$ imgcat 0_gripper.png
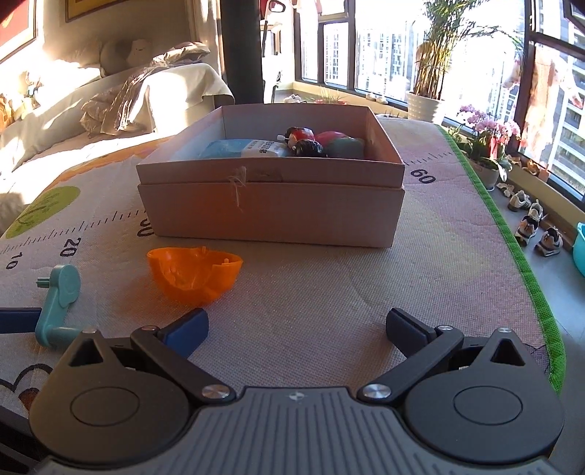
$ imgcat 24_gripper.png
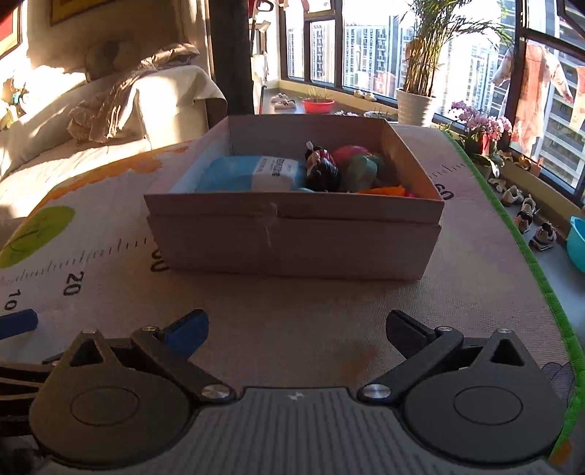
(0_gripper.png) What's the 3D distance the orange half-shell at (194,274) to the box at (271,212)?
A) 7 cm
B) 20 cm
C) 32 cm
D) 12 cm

A

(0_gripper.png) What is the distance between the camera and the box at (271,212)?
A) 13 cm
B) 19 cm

B

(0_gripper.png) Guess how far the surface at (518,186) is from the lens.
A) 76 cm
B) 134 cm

B

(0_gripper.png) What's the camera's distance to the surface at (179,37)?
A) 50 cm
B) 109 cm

B

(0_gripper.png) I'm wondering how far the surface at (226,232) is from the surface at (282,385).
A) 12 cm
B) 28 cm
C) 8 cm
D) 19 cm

A

